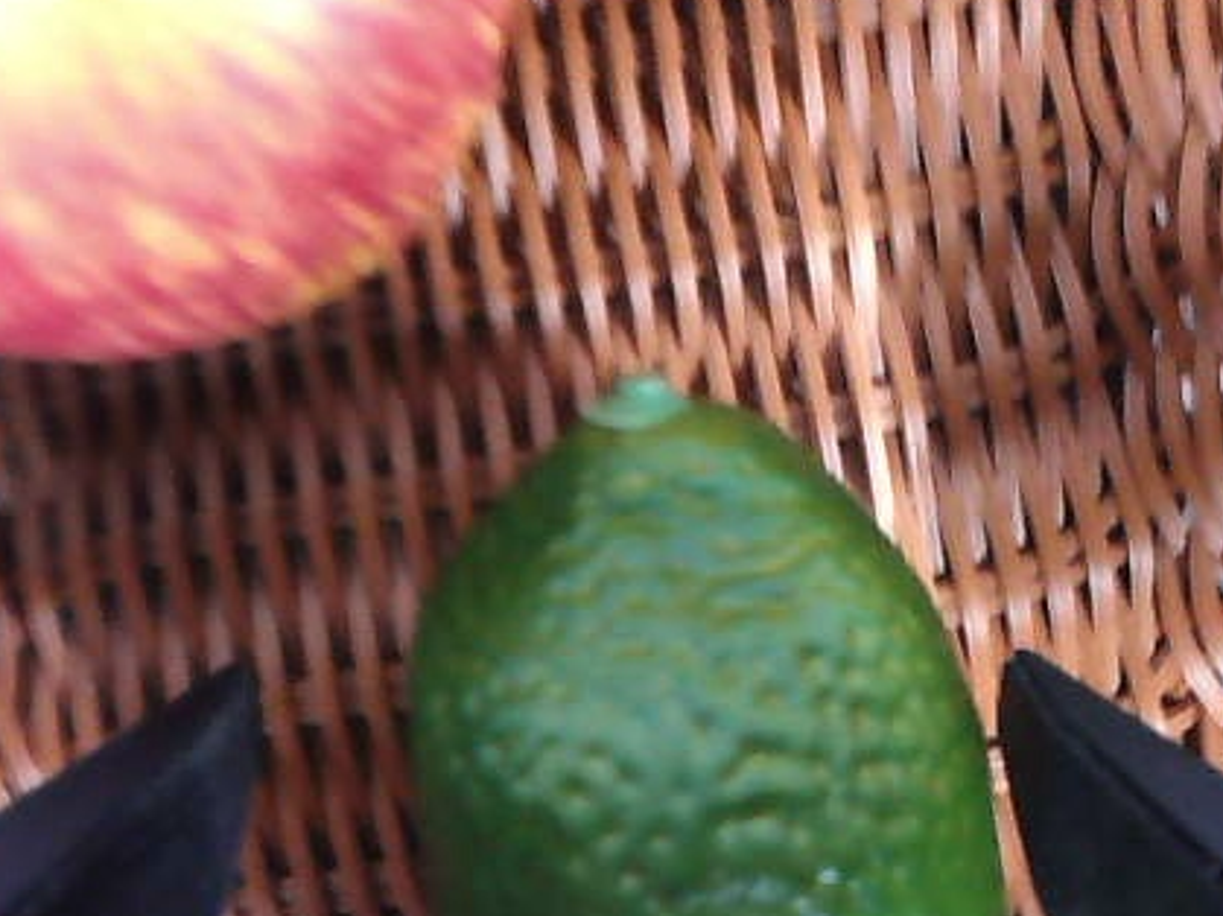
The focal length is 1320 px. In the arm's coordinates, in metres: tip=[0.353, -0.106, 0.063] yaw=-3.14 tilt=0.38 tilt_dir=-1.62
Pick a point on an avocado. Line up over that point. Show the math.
Avocado: at (701, 768)
Going straight down, the gripper lands at: (645, 696)
Gap right in the image ~ 0.004 m
Gap up in the image ~ -0.001 m
Image right, in the arm's axes = (cos(yaw), sin(yaw)) = (cos(-3.14), sin(-3.14)) = (-1.000, -0.002)
Image up, in the arm's axes = (-sin(yaw), cos(yaw)) = (0.002, -1.000)
Move = gap right * image right + gap up * image up = 0.004 * (-1.000, -0.002) + (-0.001) * (0.002, -1.000) = (-0.004, 0.001) m
Target = tip + move = (0.353, -0.106) + (-0.004, 0.001) = (0.349, -0.105) m
Distance to move = sqrt((-0.004)**2 + 0.001**2) = 0.004 m
Lined up already (within 0.02 m)? 0.004 < 0.02, so yes
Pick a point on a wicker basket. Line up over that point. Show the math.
Wicker basket: at (1136, 264)
Going straight down, the gripper lands at: (645, 696)
Gap right in the image ~ 0.058 m
Gap up in the image ~ 0.043 m
Image right, in the arm's axes = (cos(yaw), sin(yaw)) = (cos(-3.14), sin(-3.14)) = (-1.000, -0.002)
Image up, in the arm's axes = (-sin(yaw), cos(yaw)) = (0.002, -1.000)
Move = gap right * image right + gap up * image up = 0.058 * (-1.000, -0.002) + 0.043 * (0.002, -1.000) = (-0.058, -0.043) m
Target = tip + move = (0.353, -0.106) + (-0.058, -0.043) = (0.295, -0.149) m
Distance to move = sqrt((-0.058)**2 + (-0.043)**2) = 0.072 m
Lined up already (within 0.02 m)? 0.072 >= 0.02, so no
